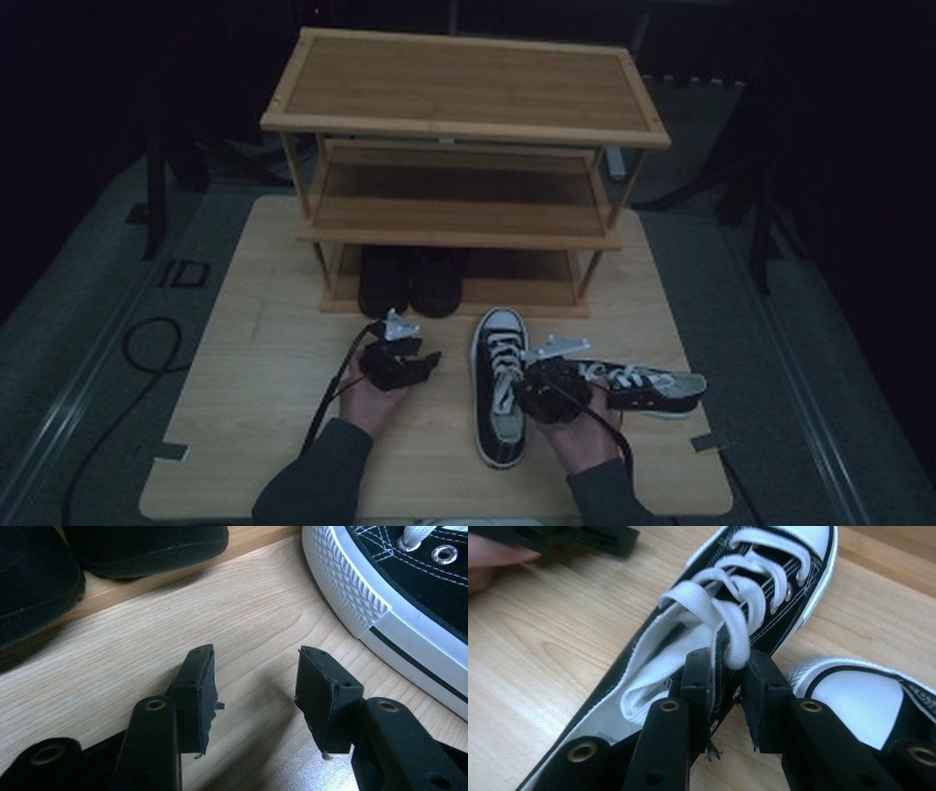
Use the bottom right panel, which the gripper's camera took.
Say which is more distant from the camera: the surface at (607, 608) or the surface at (700, 703).
Answer:
the surface at (607, 608)
Given the surface at (735, 555) and the surface at (558, 669), return the one farther from the camera.
Answer:
the surface at (558, 669)
distance from camera to the surface at (845, 708)?
Answer:
11.3 cm
How far away does the surface at (672, 703) sit from the point where this was shot?
Answer:
7.4 cm
At what distance from the camera does the surface at (495, 665) appear?
Answer:
17.2 cm
Can you estimate how far the surface at (495, 665) is from the surface at (700, 703)?
Answer:
17.7 cm
